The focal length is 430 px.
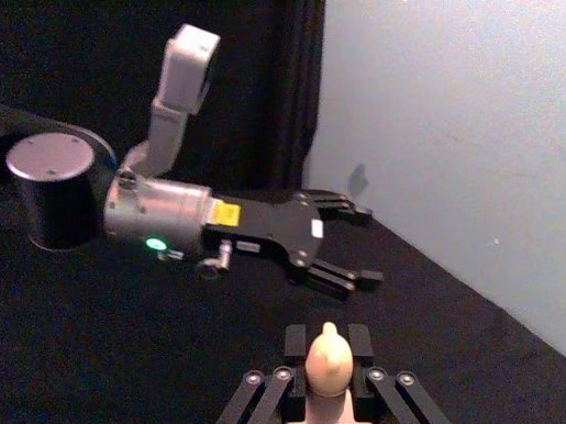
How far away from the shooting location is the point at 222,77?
3.059 feet

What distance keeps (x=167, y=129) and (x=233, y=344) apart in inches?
9.22

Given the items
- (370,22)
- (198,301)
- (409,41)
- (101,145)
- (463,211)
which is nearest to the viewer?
(101,145)

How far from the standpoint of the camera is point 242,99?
3.159 feet

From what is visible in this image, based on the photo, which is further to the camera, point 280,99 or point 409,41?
point 280,99

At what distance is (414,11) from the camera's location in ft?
2.15

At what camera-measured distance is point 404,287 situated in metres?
0.56

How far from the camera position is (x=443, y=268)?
0.63m

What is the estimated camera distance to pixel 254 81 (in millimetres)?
959

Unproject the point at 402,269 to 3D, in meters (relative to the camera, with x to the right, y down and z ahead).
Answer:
(0.169, 0.081, 0.604)

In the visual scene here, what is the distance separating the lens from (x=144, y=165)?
1.048 ft

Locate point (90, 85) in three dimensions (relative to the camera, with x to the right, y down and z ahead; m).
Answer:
(-0.375, -0.248, 0.856)

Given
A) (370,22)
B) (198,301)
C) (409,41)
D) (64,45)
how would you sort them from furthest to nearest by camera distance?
(64,45)
(370,22)
(409,41)
(198,301)

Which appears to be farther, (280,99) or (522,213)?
(280,99)

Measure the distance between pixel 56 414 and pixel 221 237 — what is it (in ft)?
0.59

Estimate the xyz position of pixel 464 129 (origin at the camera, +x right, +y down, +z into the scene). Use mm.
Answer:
(249, -114, 578)

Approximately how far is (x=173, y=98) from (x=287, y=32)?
728 mm

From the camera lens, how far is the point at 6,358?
38.8 centimetres

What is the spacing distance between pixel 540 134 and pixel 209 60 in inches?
15.73

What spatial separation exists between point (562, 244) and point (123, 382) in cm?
46.1

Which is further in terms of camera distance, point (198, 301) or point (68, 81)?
point (68, 81)

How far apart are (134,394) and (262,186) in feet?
2.36

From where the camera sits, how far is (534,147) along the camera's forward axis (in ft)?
1.57
